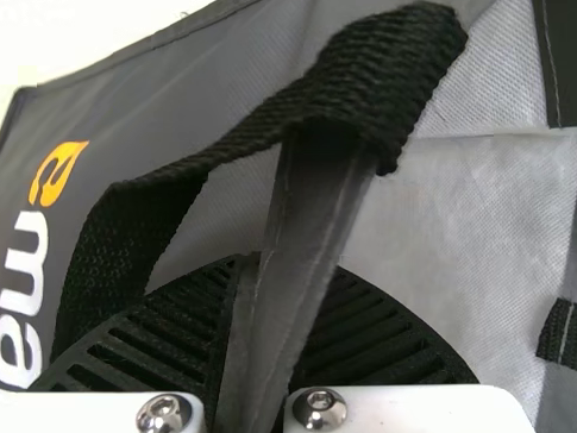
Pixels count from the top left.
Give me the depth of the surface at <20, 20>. The camera is 50 centimeters from the surface at <20, 20>.
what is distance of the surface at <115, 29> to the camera Around 55 centimeters.
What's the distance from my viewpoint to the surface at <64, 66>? Looks like 51 centimeters.
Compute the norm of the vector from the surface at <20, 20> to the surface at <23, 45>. ~3 centimeters
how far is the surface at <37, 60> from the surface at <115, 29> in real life Looks like 10 centimeters.
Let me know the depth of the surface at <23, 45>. Looks like 49 centimeters.
